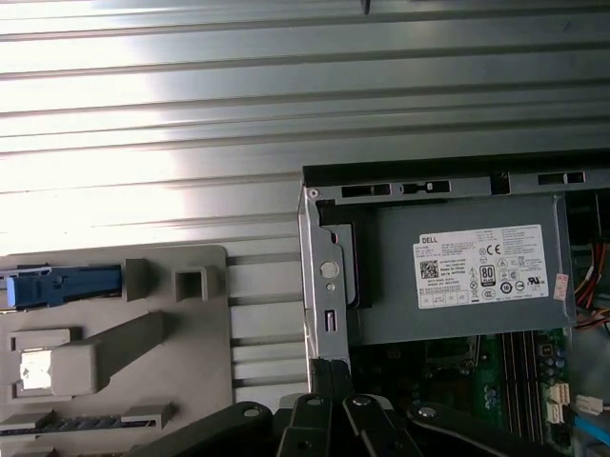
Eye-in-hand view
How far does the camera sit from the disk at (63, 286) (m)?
Approx. 0.244 metres
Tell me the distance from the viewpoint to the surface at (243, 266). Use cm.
Approx. 37.1 centimetres
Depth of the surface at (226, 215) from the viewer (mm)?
Approx. 373 millimetres
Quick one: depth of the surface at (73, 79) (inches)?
Approx. 14.8 inches
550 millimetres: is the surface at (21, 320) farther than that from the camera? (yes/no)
No
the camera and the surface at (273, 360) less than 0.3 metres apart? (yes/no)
No
